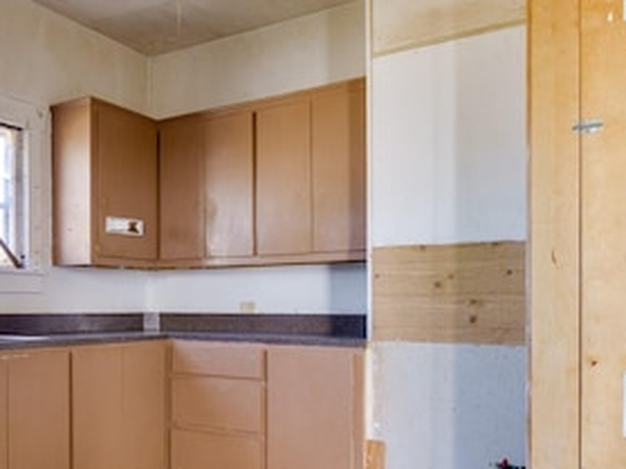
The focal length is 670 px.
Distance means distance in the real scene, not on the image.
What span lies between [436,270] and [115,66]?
2607mm

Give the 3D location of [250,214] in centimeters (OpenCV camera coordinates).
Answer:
(-40, -11, 408)

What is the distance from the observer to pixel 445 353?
3.27 metres

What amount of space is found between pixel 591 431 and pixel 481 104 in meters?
1.61

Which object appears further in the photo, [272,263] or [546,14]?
[272,263]

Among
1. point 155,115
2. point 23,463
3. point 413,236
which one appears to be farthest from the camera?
point 155,115

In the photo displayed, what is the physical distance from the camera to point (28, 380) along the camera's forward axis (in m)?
2.86

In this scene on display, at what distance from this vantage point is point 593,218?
7.64 feet

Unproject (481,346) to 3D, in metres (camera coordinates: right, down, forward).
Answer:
(0.73, 0.52, 3.21)

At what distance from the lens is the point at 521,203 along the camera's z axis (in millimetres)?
3208

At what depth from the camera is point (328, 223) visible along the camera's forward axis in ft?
12.7

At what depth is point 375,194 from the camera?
349 centimetres

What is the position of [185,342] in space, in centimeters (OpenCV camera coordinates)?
(-75, 62, 377)

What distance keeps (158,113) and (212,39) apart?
0.63 m

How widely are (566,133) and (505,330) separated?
110cm

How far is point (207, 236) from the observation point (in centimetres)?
420

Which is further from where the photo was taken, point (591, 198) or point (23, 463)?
point (23, 463)

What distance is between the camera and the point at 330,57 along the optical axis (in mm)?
4343

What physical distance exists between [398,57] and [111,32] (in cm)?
198

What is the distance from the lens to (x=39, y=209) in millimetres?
3804

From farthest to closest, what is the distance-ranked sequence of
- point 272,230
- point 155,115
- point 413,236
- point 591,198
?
point 155,115
point 272,230
point 413,236
point 591,198

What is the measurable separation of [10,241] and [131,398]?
1.17m

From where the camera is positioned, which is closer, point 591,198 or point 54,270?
point 591,198
